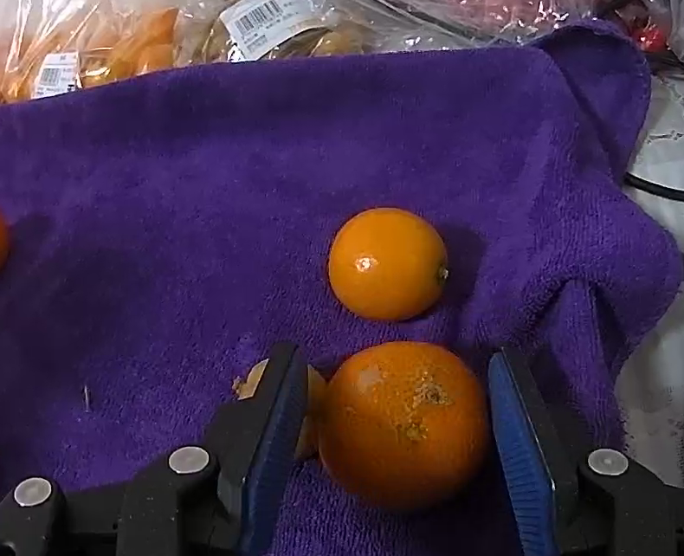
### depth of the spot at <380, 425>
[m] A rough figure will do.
0.11

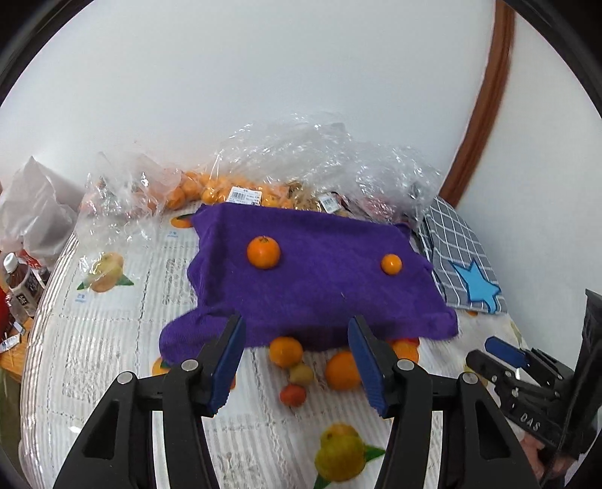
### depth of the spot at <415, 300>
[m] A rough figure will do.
0.33

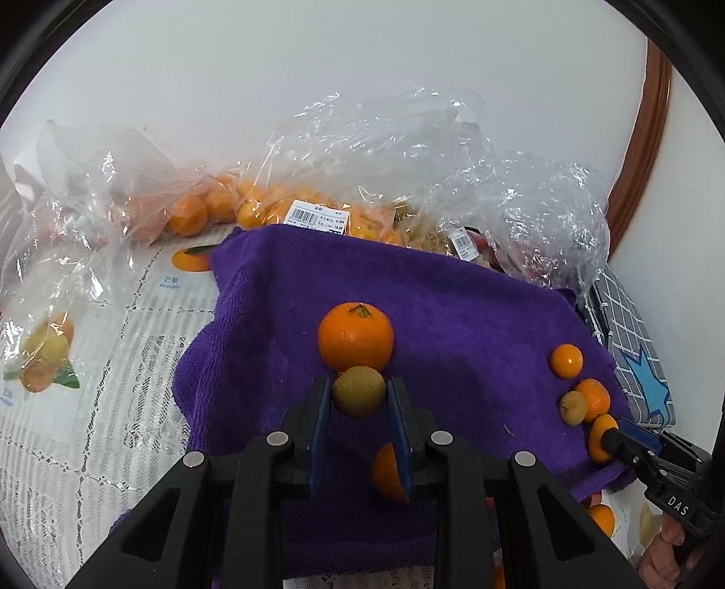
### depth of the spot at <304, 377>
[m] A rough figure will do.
0.15

